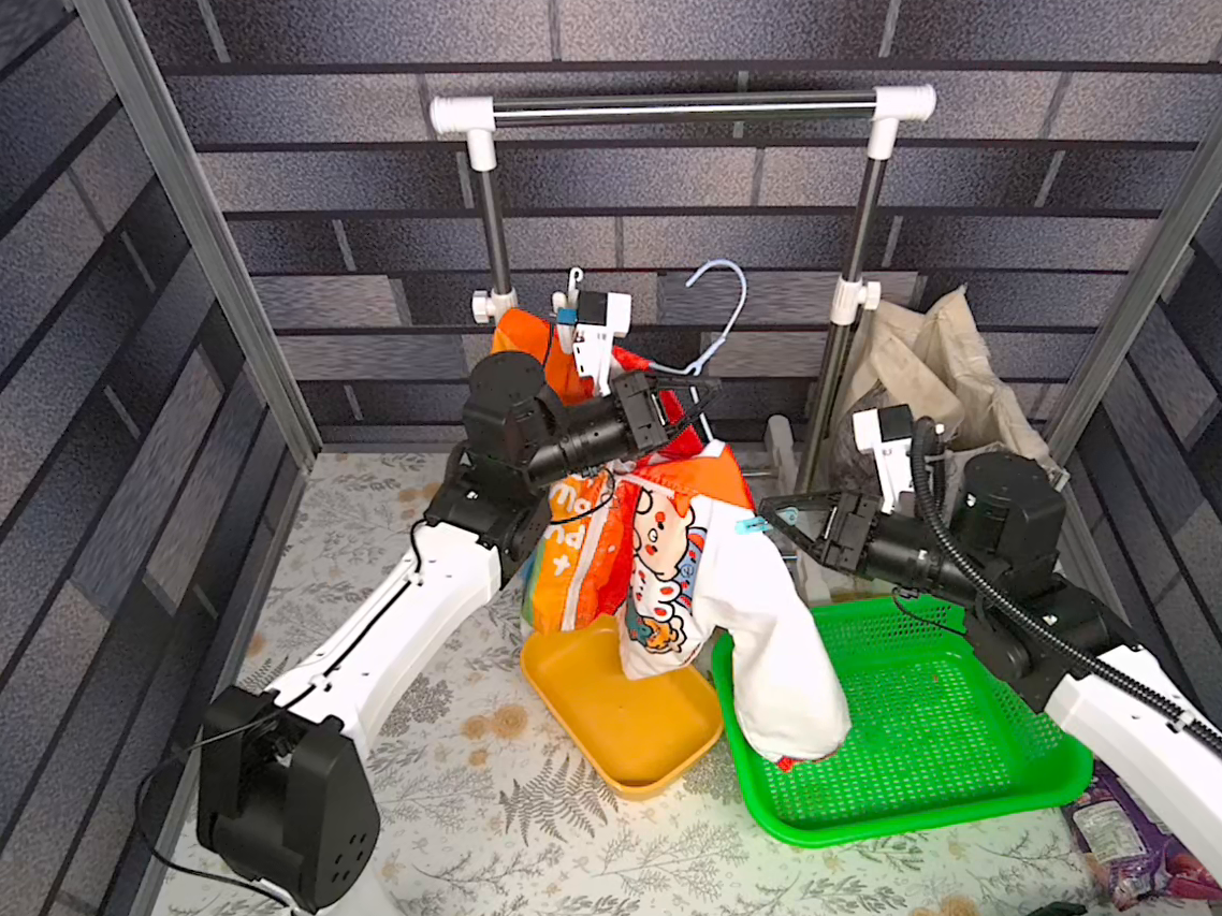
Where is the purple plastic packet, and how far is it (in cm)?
(1138, 864), 79.9 cm
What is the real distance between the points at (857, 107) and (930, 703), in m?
0.670
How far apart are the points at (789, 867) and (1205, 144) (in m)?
0.945
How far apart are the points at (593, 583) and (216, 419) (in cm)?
55.8
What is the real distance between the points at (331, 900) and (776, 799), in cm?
53.6
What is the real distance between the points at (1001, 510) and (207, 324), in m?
0.958
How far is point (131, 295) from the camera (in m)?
0.843
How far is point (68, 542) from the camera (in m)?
0.748
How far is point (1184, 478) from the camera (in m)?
0.973
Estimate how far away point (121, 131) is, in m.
0.835
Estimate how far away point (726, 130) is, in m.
0.909
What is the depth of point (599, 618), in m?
0.931
